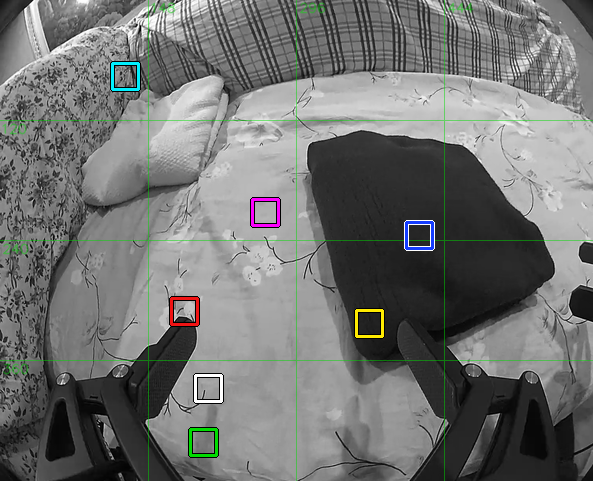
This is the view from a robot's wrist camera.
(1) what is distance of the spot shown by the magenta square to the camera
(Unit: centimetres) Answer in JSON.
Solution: {"answer_cm": 32.9}
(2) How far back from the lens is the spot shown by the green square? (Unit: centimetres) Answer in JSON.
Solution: {"answer_cm": 15.7}
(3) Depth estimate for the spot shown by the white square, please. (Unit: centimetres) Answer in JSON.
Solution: {"answer_cm": 19.5}
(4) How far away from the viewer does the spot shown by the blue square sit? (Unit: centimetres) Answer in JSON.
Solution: {"answer_cm": 19.0}
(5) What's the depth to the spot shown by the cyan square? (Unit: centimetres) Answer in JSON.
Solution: {"answer_cm": 43.7}
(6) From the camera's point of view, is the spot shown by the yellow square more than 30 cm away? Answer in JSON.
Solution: {"answer": false}
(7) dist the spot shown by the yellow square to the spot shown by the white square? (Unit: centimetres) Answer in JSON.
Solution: {"answer_cm": 16.6}
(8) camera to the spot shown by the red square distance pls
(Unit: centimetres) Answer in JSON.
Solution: {"answer_cm": 25.6}
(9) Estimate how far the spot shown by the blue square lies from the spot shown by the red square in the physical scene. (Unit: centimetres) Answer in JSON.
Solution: {"answer_cm": 26.3}
